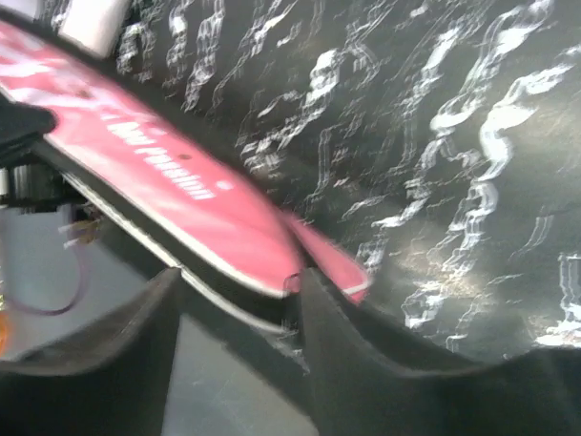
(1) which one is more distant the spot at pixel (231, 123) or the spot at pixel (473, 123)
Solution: the spot at pixel (231, 123)
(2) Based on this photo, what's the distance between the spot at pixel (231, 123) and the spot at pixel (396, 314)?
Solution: 26 cm
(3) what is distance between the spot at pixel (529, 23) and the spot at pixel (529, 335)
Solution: 23 cm
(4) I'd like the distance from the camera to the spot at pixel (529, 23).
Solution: 31 cm
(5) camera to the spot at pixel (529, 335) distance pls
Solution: 34 cm
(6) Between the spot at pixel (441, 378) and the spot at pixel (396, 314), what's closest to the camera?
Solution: the spot at pixel (441, 378)
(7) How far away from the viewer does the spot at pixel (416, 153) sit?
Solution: 36 cm
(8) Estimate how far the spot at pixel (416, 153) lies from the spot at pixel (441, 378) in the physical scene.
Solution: 34 cm
